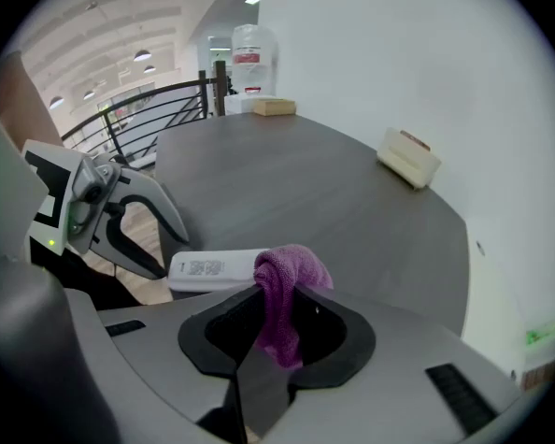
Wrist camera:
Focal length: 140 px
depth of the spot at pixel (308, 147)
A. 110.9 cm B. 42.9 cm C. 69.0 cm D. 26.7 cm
B
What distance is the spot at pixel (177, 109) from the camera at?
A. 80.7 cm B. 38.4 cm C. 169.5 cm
C
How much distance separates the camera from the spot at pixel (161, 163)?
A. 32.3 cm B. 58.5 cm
A
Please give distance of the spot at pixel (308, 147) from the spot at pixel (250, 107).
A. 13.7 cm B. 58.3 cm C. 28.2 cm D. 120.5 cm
B
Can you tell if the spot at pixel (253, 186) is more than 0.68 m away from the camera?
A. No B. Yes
A
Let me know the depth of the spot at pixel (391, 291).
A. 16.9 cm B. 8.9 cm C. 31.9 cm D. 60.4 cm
A
